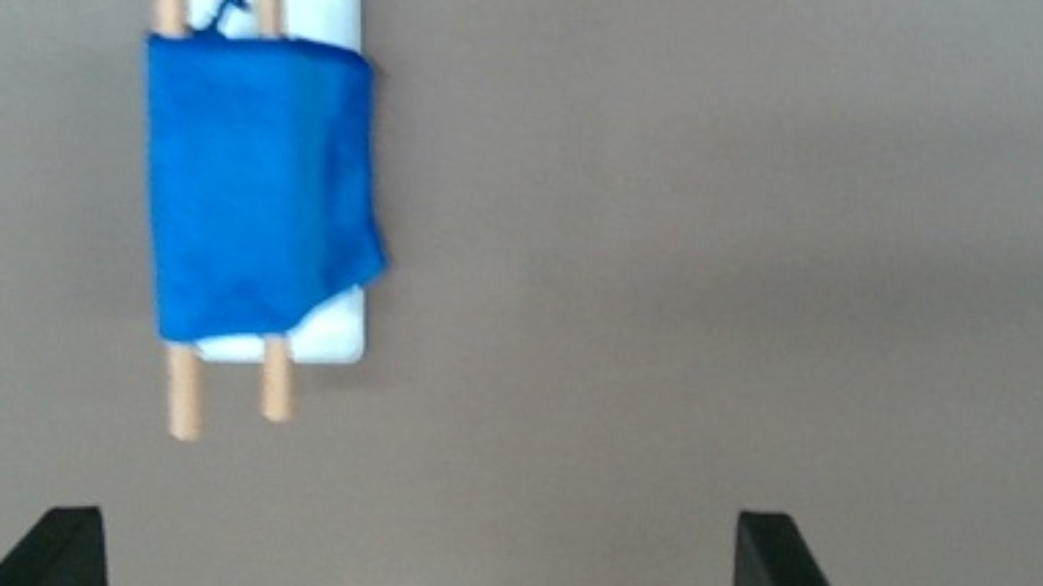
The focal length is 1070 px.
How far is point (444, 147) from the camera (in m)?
0.644
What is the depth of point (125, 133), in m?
0.647
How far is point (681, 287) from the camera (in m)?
0.652
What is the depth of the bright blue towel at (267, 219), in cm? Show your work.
True span ~ 14.8 cm
Edges: (256, 40), (274, 333)
Apparent span = sqrt((274 - 256)**2 + (333 - 40)**2) = 294 px
Depth = focal length * true span / apparent span = 1070 * 14.8 / 294 = 53.9 cm
